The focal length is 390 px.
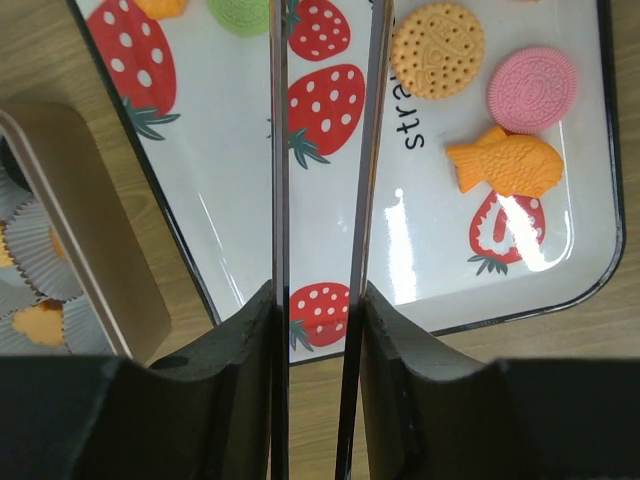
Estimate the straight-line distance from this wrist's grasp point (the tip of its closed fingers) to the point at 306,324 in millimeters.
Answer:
137

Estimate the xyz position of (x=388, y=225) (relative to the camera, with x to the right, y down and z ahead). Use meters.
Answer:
(0.042, -0.011, 0.250)

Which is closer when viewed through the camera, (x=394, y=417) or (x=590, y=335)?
(x=394, y=417)

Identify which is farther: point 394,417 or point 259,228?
point 259,228

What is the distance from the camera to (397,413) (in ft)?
0.218

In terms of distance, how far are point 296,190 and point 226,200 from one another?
0.153ft

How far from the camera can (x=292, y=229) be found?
25.7 centimetres

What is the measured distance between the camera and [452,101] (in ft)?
0.724

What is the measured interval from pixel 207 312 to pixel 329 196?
0.116m

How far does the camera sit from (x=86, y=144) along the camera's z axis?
24.3 centimetres

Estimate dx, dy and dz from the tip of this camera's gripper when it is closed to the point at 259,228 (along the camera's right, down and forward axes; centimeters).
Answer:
(-4.0, -2.7, 10.9)

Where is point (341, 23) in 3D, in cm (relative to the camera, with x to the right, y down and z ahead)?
(1.0, -12.0, 21.2)

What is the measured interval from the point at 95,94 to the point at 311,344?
215 mm

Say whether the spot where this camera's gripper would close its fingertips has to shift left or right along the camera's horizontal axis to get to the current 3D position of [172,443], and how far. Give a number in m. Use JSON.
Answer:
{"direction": "left", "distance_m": 0.018}

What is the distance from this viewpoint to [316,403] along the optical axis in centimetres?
31.1

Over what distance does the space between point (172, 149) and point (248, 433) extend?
203 millimetres

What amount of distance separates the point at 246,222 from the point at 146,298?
0.091m

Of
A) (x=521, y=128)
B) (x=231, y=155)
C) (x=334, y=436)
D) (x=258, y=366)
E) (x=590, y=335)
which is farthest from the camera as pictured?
(x=334, y=436)

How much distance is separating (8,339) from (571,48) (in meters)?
0.408

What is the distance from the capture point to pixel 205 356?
0.079 m

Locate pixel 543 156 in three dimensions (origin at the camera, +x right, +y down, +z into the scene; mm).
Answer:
(118, -47, 208)

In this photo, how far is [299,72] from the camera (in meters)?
0.223

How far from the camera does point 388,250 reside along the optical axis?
0.256 metres

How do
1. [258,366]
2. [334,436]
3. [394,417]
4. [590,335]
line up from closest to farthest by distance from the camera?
1. [394,417]
2. [258,366]
3. [590,335]
4. [334,436]

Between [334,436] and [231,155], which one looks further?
[334,436]

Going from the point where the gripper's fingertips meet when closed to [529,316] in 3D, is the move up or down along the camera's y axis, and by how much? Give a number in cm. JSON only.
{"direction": "down", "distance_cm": 2.9}

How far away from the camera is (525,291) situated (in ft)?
0.823
